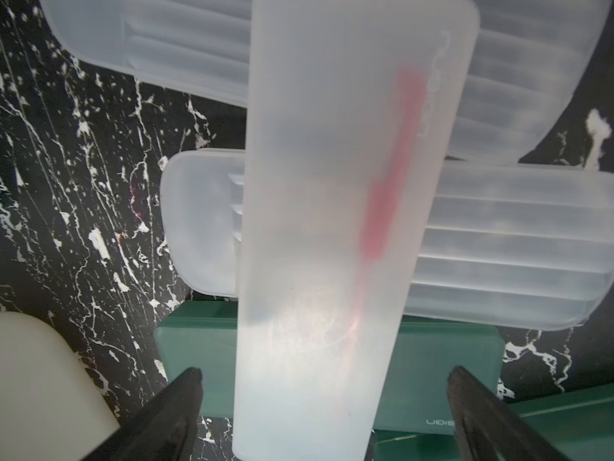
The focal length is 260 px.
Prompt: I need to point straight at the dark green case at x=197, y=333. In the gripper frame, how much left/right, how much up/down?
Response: 0.076 m to the left, 0.028 m down

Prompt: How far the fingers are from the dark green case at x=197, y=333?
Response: 0.093 m

